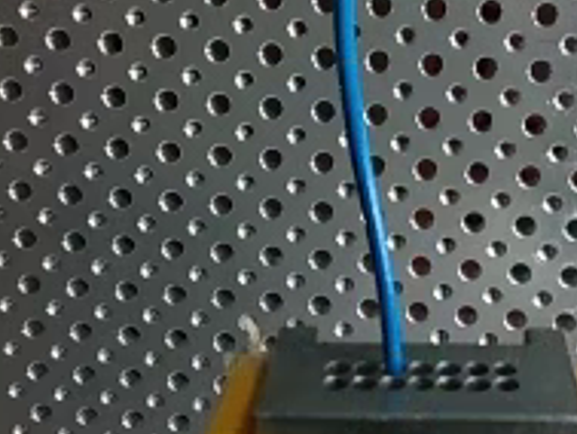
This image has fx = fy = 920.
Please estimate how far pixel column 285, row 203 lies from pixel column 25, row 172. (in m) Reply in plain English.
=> Pixel column 25, row 172 lies at a distance from pixel column 285, row 203 of about 0.103 meters.
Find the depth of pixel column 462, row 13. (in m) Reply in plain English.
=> Seen from the camera, pixel column 462, row 13 lies at a depth of 0.331 meters.
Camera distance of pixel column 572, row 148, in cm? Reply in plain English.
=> Pixel column 572, row 148 is at a depth of 33.8 centimeters.
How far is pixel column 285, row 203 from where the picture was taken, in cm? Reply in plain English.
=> The distance from the camera to pixel column 285, row 203 is 36.6 centimeters.
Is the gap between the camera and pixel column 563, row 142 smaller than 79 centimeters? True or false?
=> true
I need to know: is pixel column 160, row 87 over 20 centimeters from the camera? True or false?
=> true
